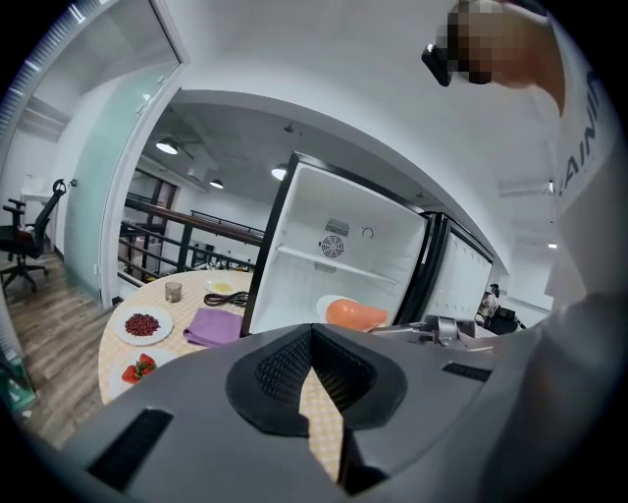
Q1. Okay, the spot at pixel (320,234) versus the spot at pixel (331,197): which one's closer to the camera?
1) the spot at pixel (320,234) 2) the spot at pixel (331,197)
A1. 2) the spot at pixel (331,197)

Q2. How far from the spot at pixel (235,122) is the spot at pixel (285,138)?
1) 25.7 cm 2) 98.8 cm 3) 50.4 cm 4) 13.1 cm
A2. 2) 98.8 cm

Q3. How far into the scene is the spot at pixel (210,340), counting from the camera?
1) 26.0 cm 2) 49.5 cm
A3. 1) 26.0 cm

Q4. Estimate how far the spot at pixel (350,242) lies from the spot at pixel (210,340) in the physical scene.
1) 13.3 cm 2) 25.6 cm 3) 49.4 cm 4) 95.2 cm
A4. 3) 49.4 cm

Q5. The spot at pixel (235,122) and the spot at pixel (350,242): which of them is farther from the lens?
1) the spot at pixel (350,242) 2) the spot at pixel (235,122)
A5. 2) the spot at pixel (235,122)

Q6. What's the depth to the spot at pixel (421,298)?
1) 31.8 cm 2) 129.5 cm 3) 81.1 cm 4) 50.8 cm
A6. 1) 31.8 cm

